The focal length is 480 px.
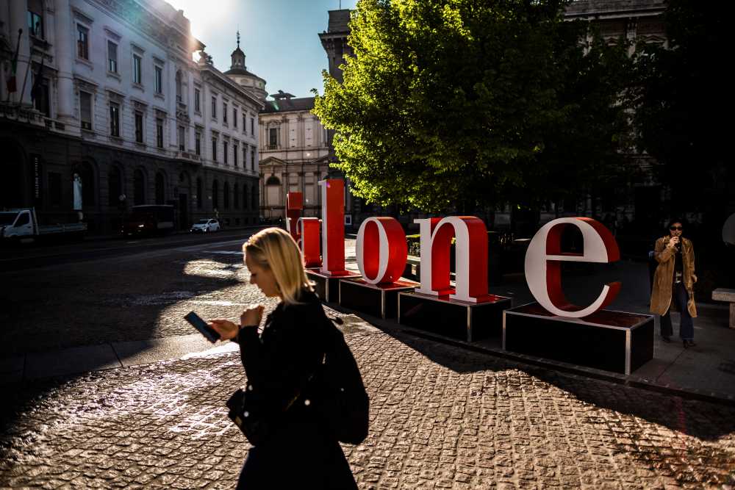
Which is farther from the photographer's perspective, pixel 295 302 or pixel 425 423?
pixel 425 423

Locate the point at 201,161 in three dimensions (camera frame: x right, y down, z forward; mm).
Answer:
(-16296, -8202, 47031)

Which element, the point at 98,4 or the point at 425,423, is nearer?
the point at 425,423

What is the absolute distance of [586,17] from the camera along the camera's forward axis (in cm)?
3841

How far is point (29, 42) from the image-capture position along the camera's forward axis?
28.3 m

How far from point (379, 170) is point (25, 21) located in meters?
26.2

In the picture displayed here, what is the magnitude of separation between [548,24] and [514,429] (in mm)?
13207

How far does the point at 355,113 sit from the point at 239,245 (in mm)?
13583

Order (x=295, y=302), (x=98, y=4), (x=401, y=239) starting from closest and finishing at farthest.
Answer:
(x=295, y=302)
(x=401, y=239)
(x=98, y=4)

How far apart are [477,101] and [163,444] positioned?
1053 centimetres

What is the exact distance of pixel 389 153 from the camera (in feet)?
47.4

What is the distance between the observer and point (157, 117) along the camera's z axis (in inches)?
1620

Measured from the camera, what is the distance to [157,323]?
26.9 feet

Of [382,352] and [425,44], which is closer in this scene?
[382,352]

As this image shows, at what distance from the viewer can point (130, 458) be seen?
148 inches

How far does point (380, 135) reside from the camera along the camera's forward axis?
45.8 feet

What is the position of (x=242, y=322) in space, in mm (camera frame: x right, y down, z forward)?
(-534, 331, 2059)

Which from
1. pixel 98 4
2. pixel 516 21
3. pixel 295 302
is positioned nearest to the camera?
pixel 295 302

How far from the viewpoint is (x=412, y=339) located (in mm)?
7293

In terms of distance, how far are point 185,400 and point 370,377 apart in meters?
1.99

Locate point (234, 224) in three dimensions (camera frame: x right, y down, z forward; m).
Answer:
(-15.62, -2.41, 56.25)

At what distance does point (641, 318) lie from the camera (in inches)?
242

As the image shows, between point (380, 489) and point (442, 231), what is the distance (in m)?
4.80
